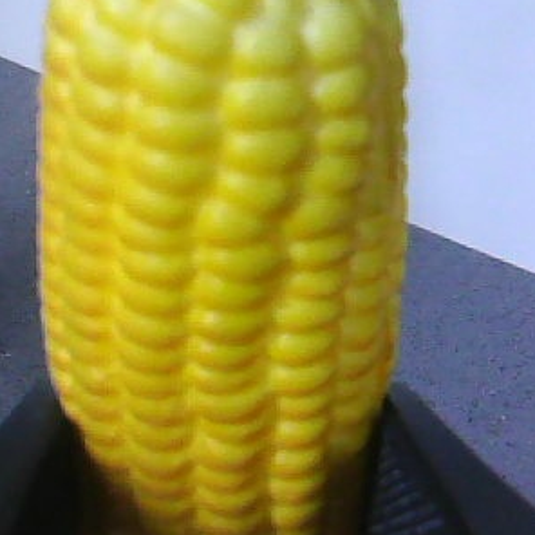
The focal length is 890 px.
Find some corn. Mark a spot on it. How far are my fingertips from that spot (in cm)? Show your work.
Where the fingertips would meet: pixel (228, 445), depth ~ 12.0 cm
Corn: pixel (221, 125), depth ~ 7.6 cm
Ahead = object depth - fingertip depth = 7.6 - 12.0 = -4.4 cm
Right of the fingertips ~ -0.1 cm
Down from the fingertips ~ -3.8 cm
Total distance = sqrt(ahead**2 + right**2 + down**2) = sqrt((-4.4)**2 + (-0.1)**2 + (-3.8)**2) = 5.8 cm
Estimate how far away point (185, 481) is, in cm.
9.0
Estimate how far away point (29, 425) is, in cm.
9.7
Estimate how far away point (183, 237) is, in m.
0.08
